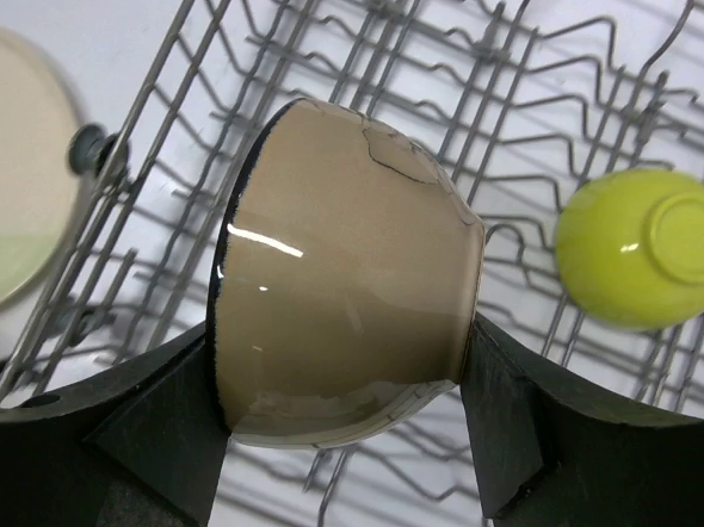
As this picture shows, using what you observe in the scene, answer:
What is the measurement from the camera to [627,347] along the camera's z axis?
1.047ft

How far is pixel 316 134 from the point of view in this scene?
0.120 meters

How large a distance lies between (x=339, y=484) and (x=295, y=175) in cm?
25.6

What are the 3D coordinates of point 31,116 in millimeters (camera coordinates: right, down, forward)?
(-214, -98, 315)

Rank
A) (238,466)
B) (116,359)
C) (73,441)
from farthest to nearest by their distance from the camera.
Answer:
1. (238,466)
2. (116,359)
3. (73,441)

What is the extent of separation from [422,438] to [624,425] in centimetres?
26.8

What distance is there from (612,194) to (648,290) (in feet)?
0.204

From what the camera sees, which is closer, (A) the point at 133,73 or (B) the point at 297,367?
(B) the point at 297,367

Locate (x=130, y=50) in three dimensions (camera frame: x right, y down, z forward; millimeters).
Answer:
(-153, -147, 325)

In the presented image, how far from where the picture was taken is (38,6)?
0.325 meters

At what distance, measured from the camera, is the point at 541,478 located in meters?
0.082

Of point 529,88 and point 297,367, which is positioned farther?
point 529,88

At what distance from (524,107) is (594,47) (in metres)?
0.076

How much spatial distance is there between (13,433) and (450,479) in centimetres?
29.4

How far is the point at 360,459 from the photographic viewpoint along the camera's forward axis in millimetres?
308

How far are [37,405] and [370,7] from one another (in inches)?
13.21

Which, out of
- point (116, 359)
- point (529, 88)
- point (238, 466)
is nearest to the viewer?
point (116, 359)

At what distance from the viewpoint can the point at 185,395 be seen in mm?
105

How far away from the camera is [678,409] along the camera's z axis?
69mm

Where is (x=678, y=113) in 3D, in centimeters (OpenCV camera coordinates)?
(24.2, -11.1, 33.6)

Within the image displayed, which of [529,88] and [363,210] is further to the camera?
[529,88]

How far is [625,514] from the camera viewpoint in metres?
0.063

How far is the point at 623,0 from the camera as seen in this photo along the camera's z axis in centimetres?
34.5
